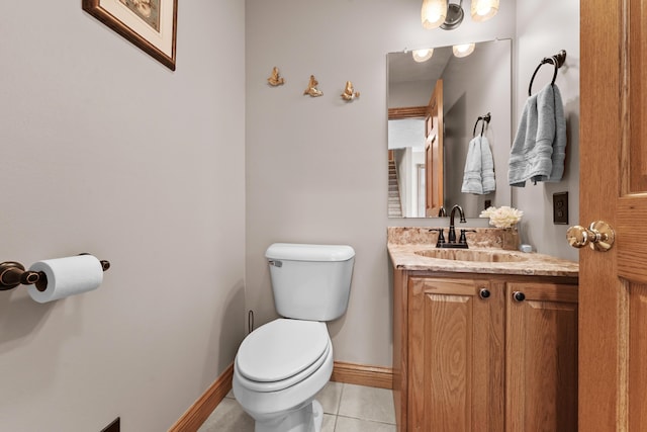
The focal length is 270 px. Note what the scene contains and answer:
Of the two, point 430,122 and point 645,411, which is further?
point 430,122

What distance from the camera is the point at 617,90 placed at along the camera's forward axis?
59 centimetres

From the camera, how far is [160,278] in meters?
1.06

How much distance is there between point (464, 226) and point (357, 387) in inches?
44.3

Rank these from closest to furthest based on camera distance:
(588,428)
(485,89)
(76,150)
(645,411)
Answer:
(645,411), (588,428), (76,150), (485,89)

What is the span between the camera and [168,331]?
111cm

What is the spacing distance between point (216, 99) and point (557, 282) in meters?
1.68

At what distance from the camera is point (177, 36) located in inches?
45.4

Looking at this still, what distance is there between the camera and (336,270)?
141 cm

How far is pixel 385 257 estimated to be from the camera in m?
1.58

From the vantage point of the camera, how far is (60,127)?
2.40ft

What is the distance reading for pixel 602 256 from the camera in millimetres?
632

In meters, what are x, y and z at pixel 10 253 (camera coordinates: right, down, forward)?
(-0.74, 0.09, 0.64)

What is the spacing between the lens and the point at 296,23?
1.66 metres

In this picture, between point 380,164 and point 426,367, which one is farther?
point 380,164

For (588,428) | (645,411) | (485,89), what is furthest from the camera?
(485,89)

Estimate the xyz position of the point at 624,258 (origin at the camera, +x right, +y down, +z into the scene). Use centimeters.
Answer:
(64, 9, 57)

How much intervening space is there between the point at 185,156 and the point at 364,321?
1.31m

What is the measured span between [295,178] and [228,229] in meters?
0.50

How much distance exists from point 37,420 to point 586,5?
5.70 ft

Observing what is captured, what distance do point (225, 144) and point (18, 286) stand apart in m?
1.06

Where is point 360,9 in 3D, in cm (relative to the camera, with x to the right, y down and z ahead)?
(22, -121, 158)

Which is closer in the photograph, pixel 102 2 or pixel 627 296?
pixel 627 296
